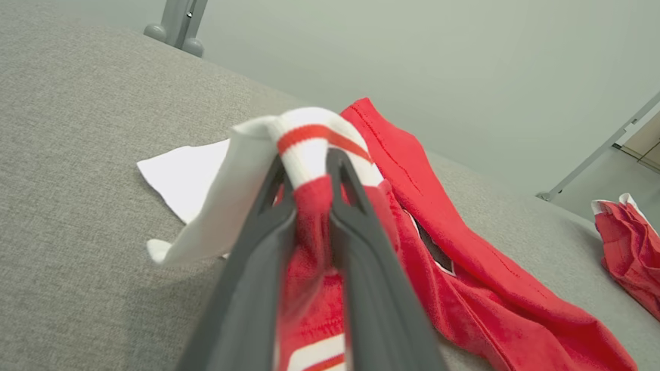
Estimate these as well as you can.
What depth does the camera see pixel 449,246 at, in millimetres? 280 millimetres
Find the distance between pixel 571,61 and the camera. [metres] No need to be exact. 0.73 metres
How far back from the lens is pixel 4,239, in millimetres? 157 millimetres
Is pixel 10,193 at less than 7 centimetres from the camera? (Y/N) N
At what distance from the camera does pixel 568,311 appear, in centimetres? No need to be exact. 28 centimetres
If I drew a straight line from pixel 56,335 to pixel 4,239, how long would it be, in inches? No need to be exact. 2 inches
